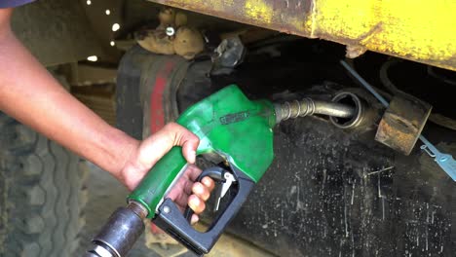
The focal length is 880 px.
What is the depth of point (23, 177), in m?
1.65
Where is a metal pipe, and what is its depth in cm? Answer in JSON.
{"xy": [312, 109], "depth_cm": 119.3}
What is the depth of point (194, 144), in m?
1.13
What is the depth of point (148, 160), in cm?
117.0
